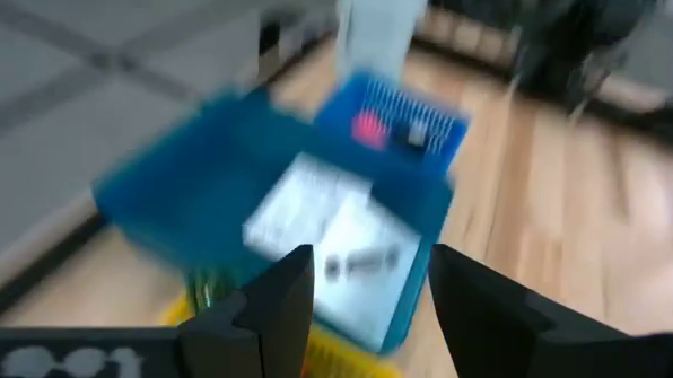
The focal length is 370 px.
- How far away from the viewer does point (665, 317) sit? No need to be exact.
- roughly 14in
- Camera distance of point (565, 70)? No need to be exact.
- roughly 22in
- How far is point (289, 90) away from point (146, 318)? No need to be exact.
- roughly 13in
